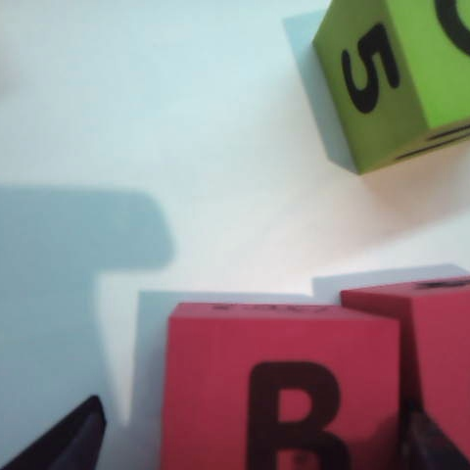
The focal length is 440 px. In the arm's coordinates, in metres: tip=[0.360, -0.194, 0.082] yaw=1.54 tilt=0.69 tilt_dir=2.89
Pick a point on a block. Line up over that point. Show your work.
Block: pixel (428, 73)
Where the gripper would land: (250, 414)
Gap right in the image ~ 0.039 m
Gap up in the image ~ 0.079 m
Image right, in the arm's axes = (cos(yaw), sin(yaw)) = (cos(1.54), sin(1.54)) = (0.031, 1.000)
Image up, in the arm's axes = (-sin(yaw), cos(yaw)) = (-1.000, 0.031)
Move = gap right * image right + gap up * image up = 0.039 * (0.031, 1.000) + 0.079 * (-1.000, 0.031) = (-0.078, 0.041) m
Goal = tip + move = (0.360, -0.194) + (-0.078, 0.041) = (0.282, -0.153) m
Distance to move = sqrt((-0.078)**2 + 0.041**2) = 0.088 m
Lined up already (within 0.02 m)? 0.088 >= 0.02, so no
